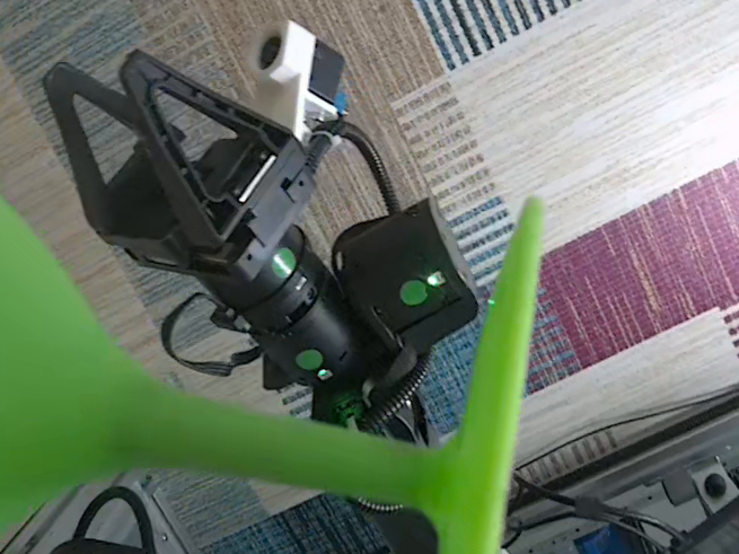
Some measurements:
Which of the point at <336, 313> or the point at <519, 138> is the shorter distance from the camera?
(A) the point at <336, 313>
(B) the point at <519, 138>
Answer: A
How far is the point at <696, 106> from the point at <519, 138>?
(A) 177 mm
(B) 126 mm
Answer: A
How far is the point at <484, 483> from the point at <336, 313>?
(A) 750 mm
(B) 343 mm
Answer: B
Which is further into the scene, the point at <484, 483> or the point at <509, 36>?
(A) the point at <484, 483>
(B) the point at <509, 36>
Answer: B
